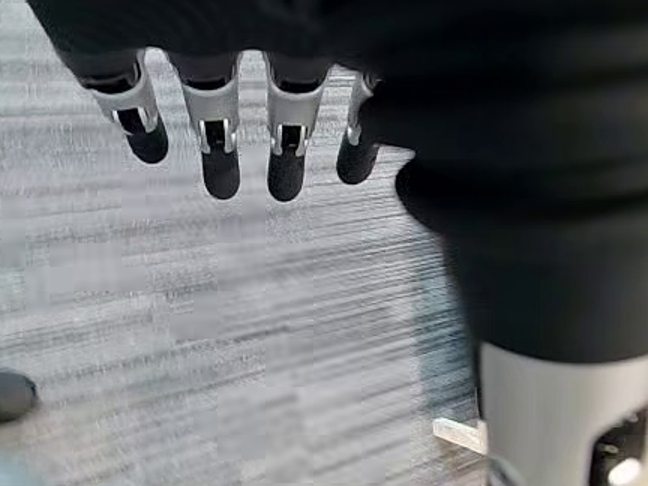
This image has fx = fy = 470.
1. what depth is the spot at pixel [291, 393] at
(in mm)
Maybe 595 mm.
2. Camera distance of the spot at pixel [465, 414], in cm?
About 71.5 cm from the camera.
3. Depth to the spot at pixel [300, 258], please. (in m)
About 0.624 m.
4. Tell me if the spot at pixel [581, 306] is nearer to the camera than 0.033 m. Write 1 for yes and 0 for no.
0
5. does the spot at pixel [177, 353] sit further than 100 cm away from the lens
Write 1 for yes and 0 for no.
0
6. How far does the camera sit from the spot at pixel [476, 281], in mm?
It's roughly 70 mm from the lens.
